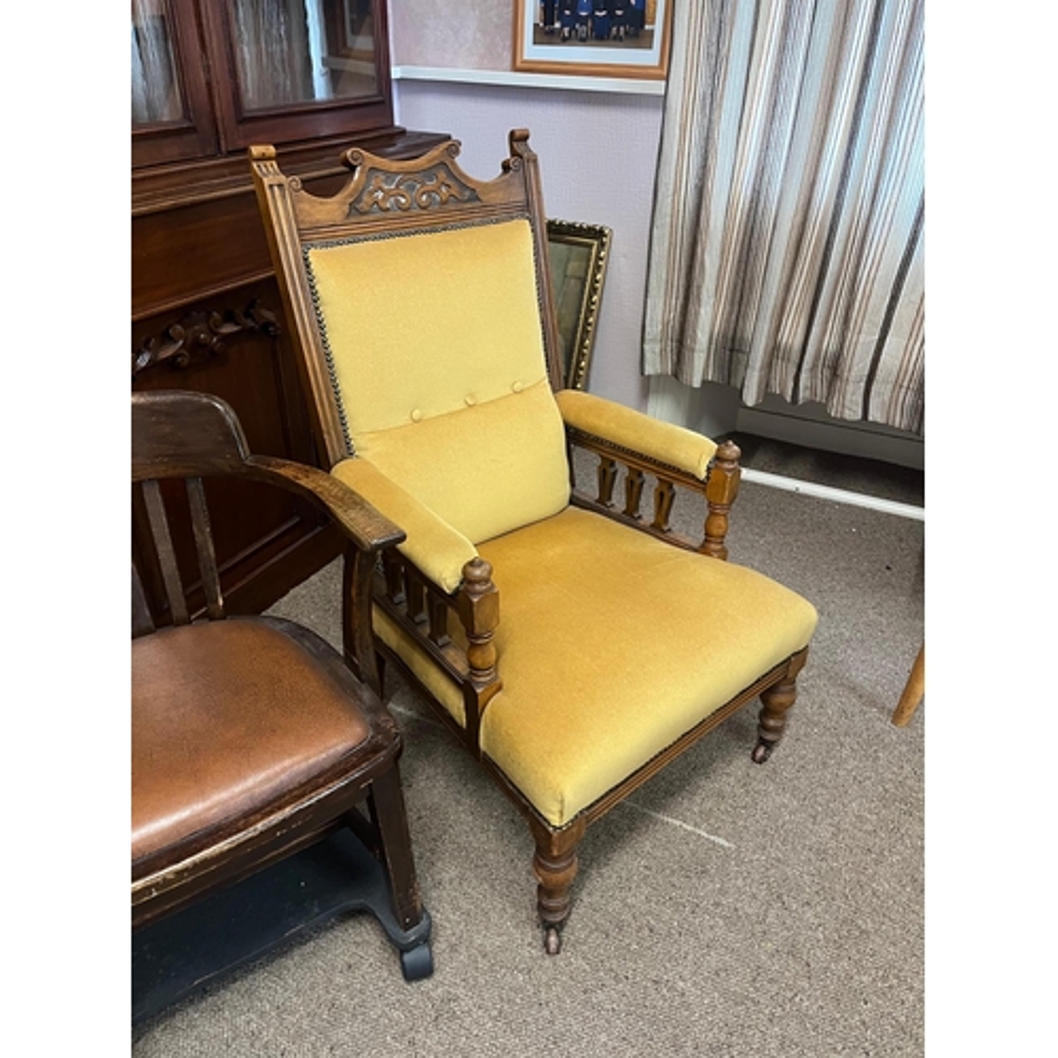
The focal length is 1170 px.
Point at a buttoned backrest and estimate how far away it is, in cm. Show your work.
Location: (428, 329)
Endpoints: (352, 151), (513, 527)
Size in pixels = √((513 - 352)² + (527 - 151)²) = 409 px
True size ≈ 67.3 cm
Depth = focal length · true size / size in pixels = 1170 · 67.3 / 409 = 192.5 cm
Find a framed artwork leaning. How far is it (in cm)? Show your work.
Location: (578, 290)
Endpoints: (576, 388), (578, 223)
Size in pixels = √((578 - 576)² + (388 - 223)²) = 165 px
True size ≈ 39.8 cm
Depth = focal length · true size / size in pixels = 1170 · 39.8 / 165 = 282.2 cm
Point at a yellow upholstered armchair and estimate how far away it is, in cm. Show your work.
Location: (504, 498)
Endpoints: (345, 155), (657, 771)
Size in pixels = √((657 - 345)² + (771 - 155)²) = 691 px
True size ≈ 109.5 cm
Depth = focal length · true size / size in pixels = 1170 · 109.5 / 691 = 185.4 cm
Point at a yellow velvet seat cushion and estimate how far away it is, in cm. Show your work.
Location: (610, 652)
Endpoints: (453, 712), (788, 589)
Size in pixels = √((788 - 453)² + (712 - 589)²) = 357 px
True size ≈ 53.1 cm
Depth = focal length · true size / size in pixels = 1170 · 53.1 / 357 = 174.0 cm
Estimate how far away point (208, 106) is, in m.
2.105
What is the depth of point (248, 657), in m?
1.637
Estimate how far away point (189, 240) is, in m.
2.000
